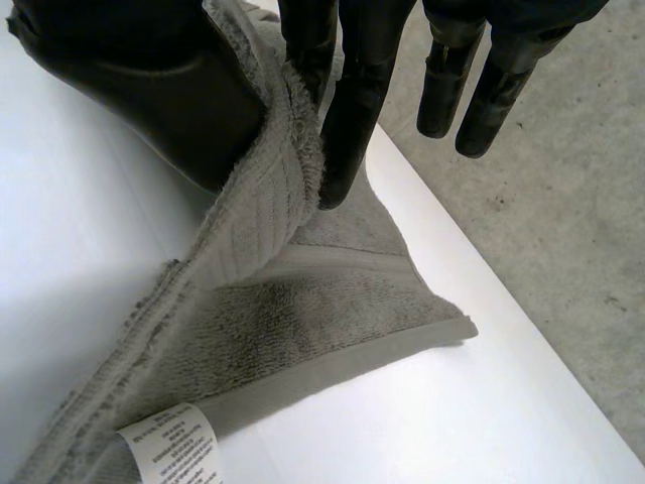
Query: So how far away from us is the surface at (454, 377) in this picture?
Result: 34.1 cm
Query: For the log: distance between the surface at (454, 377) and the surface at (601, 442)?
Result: 31.6 cm
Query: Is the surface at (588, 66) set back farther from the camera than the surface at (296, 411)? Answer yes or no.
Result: yes
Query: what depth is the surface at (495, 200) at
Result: 62.9 cm
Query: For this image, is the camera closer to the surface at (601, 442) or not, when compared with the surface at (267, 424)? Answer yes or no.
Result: no
